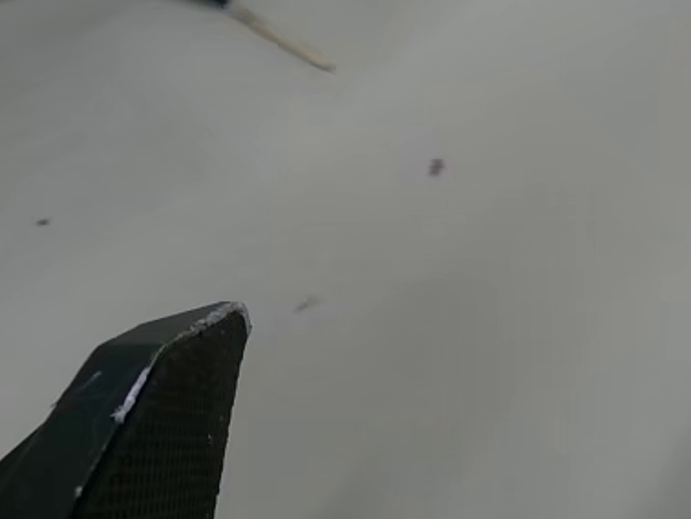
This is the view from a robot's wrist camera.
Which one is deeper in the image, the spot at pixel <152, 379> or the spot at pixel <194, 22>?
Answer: the spot at pixel <194, 22>
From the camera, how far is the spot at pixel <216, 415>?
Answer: 95mm
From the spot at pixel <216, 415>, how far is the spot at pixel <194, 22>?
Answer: 218mm
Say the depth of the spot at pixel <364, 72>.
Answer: 251mm
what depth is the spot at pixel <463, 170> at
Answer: 219mm
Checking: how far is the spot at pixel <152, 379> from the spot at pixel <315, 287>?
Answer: 127mm
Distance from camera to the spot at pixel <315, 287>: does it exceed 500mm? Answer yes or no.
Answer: no
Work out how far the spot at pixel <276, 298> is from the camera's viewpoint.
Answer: 197mm
